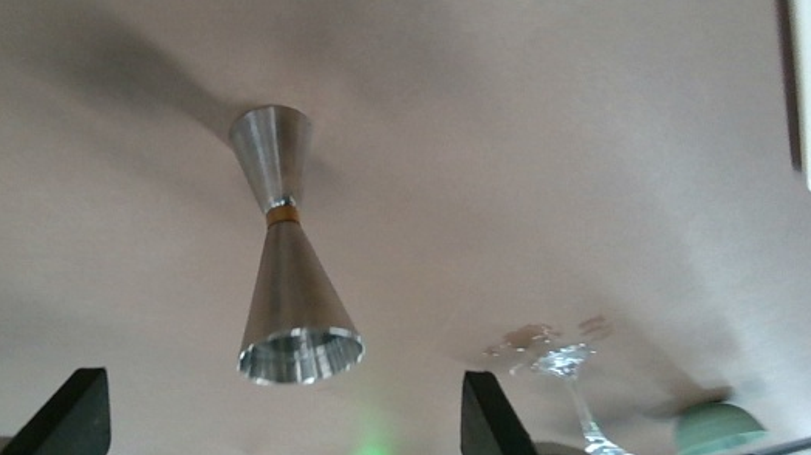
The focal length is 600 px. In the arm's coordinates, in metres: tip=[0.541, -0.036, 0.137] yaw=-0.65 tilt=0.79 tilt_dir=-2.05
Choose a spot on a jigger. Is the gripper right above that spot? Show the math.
Jigger: pixel (287, 282)
Where the gripper would land: (238, 69)
Gap right in the image ~ 0.007 m
Gap up in the image ~ -0.029 m
Image right, in the arm's axes = (cos(yaw), sin(yaw)) = (cos(-0.65), sin(-0.65)) = (0.796, -0.605)
Image up, in the arm's axes = (-sin(yaw), cos(yaw)) = (0.605, 0.796)
Move = gap right * image right + gap up * image up = 0.007 * (0.796, -0.605) + (-0.029) * (0.605, 0.796) = (-0.012, -0.027) m
Target = tip + move = (0.541, -0.036) + (-0.012, -0.027) = (0.529, -0.063) m
Length of the move = sqrt((-0.012)**2 + (-0.027)**2) = 0.030 m
Lined up (within 0.02 m)? 0.030 >= 0.02, so no
